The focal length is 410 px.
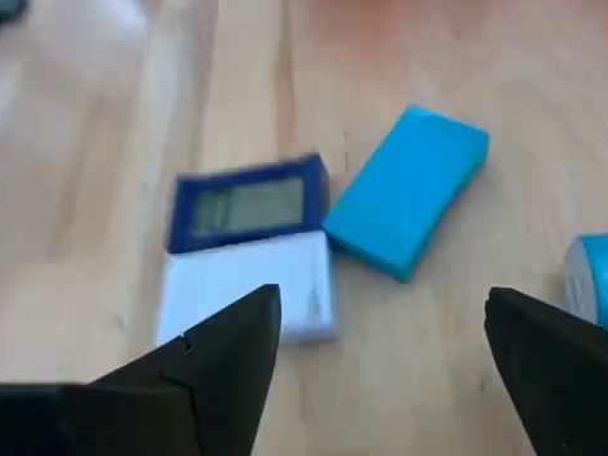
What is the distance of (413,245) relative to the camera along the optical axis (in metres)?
0.134

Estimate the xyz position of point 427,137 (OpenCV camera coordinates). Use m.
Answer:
(0.047, -0.034, 0.151)

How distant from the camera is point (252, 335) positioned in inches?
3.29

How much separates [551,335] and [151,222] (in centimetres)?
17.5

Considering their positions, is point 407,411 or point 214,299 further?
point 214,299

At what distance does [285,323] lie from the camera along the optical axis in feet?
0.441

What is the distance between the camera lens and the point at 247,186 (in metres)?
0.168

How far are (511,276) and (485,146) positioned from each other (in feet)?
0.157

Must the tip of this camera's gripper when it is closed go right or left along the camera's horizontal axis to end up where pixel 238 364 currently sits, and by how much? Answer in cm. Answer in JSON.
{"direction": "left", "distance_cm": 3.2}

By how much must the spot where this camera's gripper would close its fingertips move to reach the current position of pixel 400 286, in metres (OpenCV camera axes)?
(0.015, 0.002, 0.038)

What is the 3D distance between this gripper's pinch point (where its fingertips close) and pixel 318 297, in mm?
32

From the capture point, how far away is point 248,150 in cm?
20.3

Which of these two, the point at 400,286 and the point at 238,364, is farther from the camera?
the point at 400,286

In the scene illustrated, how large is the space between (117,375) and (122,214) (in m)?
0.160

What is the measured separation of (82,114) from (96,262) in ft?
0.376

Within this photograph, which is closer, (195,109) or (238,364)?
(238,364)

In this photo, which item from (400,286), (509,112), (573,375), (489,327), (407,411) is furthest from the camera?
(509,112)

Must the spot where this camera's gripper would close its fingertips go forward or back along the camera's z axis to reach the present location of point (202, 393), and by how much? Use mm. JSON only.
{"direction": "back", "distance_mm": 44}

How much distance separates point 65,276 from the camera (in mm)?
200

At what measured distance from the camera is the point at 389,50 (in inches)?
8.17

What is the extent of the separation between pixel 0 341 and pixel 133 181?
91mm

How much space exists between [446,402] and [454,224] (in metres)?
0.063

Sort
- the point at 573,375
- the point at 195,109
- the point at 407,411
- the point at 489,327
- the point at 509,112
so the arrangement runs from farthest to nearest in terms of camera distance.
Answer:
the point at 195,109 > the point at 509,112 > the point at 407,411 > the point at 489,327 > the point at 573,375

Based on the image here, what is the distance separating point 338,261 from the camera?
15.8 centimetres

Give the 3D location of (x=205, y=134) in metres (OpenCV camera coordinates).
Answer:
(-0.050, -0.048, 0.219)

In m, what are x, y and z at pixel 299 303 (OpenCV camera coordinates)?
(-0.001, 0.025, 0.136)

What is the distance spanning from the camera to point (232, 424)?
0.075m
